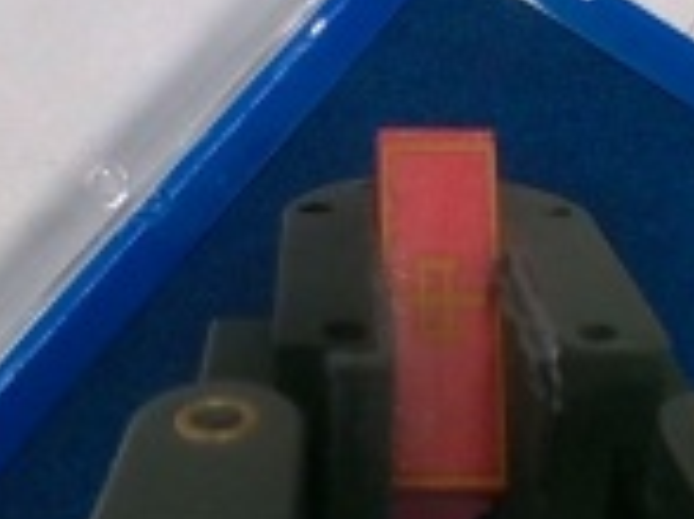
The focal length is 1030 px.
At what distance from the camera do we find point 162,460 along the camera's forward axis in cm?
7.3

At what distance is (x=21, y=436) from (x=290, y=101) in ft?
0.184

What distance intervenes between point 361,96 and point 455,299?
0.050m

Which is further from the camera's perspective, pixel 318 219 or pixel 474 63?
pixel 474 63

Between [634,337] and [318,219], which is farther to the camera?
[318,219]

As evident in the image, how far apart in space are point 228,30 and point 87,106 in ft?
0.083

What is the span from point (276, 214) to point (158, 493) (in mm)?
70

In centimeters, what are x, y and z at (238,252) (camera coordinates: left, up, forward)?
(1.4, 0.1, 13.3)

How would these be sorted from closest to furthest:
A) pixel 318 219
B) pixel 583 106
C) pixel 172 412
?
pixel 172 412 → pixel 318 219 → pixel 583 106

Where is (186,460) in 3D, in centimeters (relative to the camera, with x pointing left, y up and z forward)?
(1.2, -1.5, 7.3)

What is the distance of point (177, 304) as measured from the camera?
0.130 meters

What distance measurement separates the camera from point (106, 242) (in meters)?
0.130

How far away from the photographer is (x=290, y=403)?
0.265 feet

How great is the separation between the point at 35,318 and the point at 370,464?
0.190 feet

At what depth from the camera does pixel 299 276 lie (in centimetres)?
9.8

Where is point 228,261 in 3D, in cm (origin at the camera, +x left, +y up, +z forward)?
(1.5, -0.1, 13.3)

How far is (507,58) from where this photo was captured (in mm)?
147

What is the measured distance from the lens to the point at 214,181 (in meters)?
0.135

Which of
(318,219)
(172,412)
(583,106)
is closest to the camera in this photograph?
(172,412)

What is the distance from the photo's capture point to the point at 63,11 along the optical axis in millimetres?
165

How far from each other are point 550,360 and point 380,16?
0.078 metres

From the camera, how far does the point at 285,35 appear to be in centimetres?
14.2
